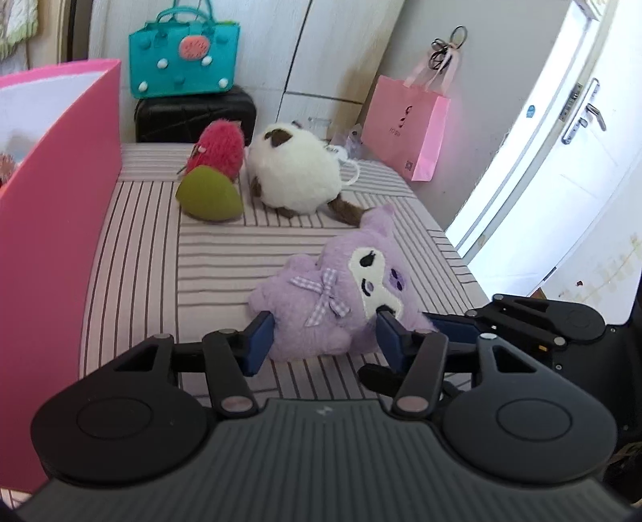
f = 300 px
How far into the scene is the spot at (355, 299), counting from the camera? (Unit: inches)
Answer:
5.9 inches.
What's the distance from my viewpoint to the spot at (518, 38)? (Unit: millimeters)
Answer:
486 millimeters.
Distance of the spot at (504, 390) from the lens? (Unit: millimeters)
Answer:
57 millimeters.
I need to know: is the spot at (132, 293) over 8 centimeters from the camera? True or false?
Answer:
True.
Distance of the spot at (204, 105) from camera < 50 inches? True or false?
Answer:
True.
